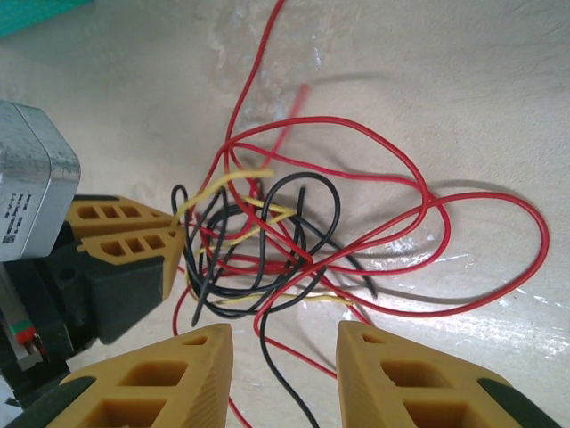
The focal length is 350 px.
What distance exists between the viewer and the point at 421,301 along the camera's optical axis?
204 millimetres

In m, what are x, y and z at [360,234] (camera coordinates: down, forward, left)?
(0.014, 0.214, -0.047)

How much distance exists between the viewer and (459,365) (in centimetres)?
6.9

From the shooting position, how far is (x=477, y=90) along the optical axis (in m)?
0.169

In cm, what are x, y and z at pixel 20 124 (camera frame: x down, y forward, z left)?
(-2.8, 11.1, 8.4)

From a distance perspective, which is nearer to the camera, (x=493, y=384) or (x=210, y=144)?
(x=493, y=384)

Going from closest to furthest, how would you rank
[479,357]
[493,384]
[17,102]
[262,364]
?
[493,384], [479,357], [262,364], [17,102]

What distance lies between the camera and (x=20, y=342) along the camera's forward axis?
128 mm

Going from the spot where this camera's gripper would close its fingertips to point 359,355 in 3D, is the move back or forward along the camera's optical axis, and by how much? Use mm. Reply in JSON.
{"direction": "back", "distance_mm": 21}

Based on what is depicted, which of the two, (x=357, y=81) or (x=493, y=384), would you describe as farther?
(x=357, y=81)

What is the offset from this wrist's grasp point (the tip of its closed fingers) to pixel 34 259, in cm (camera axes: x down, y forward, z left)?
(-1.4, 4.9, 10.3)

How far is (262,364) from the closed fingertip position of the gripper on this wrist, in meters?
0.202

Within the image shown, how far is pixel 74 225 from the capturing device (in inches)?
6.51

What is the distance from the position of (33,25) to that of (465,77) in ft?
1.228

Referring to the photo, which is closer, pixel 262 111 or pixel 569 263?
pixel 569 263

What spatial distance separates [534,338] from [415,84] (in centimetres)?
14.5

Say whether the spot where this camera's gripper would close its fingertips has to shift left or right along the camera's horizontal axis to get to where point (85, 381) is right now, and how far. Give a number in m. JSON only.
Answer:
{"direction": "left", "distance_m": 0.037}

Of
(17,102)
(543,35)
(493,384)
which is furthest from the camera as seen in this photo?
(17,102)

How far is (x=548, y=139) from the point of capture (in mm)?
160

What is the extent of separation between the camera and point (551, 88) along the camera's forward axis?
156 millimetres

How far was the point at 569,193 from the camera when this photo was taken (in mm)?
161

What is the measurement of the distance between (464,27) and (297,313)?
0.196 metres

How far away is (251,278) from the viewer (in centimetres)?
26.1

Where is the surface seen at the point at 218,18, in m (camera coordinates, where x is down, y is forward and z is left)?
(-0.127, 0.230, 0.042)

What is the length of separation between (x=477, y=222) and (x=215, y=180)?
17.3 centimetres

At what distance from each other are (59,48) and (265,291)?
291mm

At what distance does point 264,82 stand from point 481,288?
0.573 ft
